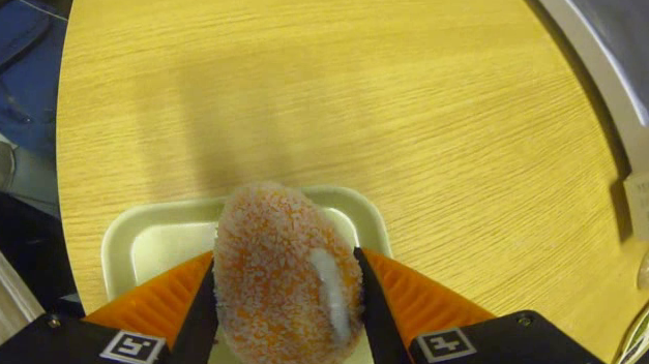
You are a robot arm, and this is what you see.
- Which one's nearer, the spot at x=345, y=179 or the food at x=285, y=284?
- The food at x=285, y=284.
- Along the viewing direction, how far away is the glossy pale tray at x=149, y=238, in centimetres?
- 15.7cm.
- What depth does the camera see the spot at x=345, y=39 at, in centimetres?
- 21.3cm.
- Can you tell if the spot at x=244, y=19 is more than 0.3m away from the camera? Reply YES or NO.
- NO.
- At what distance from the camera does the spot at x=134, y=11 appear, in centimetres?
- 18.4cm.
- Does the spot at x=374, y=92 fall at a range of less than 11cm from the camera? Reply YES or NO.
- NO.
